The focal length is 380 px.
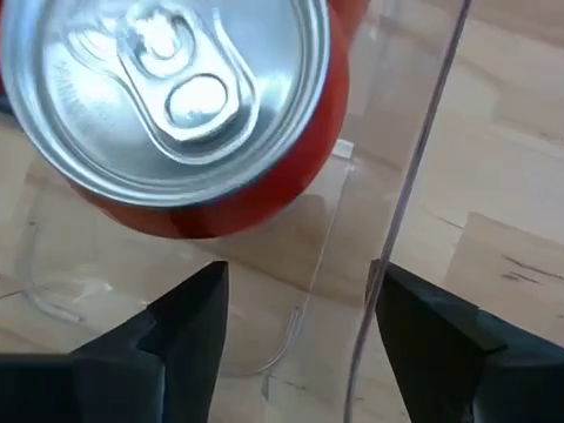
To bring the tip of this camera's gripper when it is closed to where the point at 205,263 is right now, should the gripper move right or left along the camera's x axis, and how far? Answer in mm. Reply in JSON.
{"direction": "left", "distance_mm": 44}

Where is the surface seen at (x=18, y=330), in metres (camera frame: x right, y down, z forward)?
(-0.137, 0.062, 0.190)

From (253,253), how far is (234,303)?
0.087 ft

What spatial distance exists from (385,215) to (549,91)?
0.315 ft

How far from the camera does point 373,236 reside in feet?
0.611

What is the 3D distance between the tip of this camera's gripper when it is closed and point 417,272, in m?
0.097

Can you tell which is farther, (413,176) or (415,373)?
(413,176)

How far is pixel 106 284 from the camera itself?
0.189m

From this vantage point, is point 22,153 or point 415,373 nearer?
point 415,373

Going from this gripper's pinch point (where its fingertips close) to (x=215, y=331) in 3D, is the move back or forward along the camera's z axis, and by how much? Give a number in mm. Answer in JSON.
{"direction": "back", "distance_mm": 20}

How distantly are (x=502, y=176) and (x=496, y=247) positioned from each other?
3.3 centimetres

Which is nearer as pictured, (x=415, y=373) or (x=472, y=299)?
(x=415, y=373)

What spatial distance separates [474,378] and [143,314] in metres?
0.059

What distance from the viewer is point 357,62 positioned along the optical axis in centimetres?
18.8

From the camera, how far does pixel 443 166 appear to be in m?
0.186

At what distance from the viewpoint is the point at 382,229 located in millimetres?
186

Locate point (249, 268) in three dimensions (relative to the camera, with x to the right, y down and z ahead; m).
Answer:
(-0.016, 0.028, 0.187)

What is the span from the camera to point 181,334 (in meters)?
0.065

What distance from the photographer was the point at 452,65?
0.613 feet

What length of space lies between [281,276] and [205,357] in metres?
0.105

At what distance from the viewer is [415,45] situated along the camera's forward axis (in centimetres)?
18.7

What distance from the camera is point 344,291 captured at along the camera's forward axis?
186 millimetres

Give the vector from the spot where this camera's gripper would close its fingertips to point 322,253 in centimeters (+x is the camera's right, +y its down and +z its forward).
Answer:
(1.4, 0.1, 7.7)

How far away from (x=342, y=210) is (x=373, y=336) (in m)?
0.062

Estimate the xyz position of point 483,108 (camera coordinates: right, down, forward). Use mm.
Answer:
(95, -49, 186)
